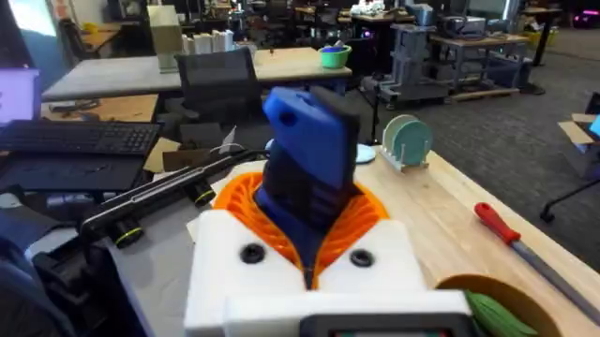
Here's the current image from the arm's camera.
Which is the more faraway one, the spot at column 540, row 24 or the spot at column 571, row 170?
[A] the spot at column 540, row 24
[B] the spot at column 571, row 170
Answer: A
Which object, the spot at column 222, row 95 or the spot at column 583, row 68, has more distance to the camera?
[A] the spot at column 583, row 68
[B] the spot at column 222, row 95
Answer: A
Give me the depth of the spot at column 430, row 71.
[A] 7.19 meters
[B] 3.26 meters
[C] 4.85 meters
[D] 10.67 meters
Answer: C
